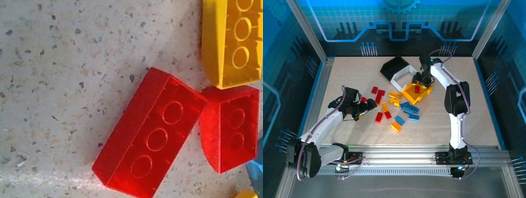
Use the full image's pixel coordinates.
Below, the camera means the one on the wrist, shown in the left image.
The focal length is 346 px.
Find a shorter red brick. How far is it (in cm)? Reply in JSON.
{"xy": [230, 127], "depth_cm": 20.6}
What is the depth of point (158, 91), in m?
0.171
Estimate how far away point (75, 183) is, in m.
0.186
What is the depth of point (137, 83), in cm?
18.9
